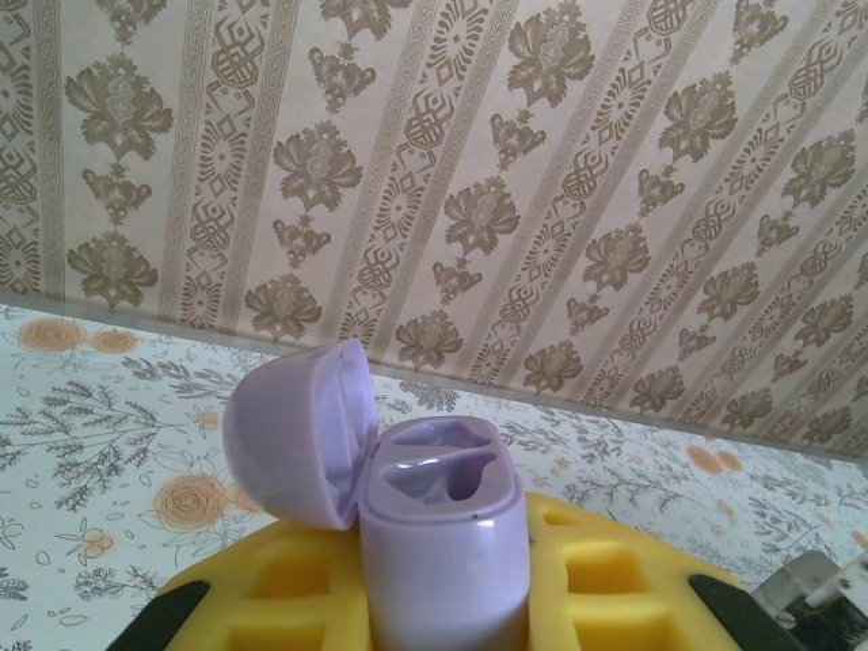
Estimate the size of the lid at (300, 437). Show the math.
True size ≈ 2.2 cm
Edge pixels: (300, 353), (300, 522)
Apparent size = 522 - 353 = 169 px
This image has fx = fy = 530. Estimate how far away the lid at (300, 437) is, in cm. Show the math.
Depth = focal length × true size / apparent size = 530 × 2.2 / 169 = 6.9 cm
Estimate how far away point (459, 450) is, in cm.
7.6
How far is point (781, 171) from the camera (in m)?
0.469
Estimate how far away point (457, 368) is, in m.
0.552
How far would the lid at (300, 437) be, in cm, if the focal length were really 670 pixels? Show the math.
Depth = focal length × true size / apparent size = 670 × 2.2 / 169 = 8.7 cm
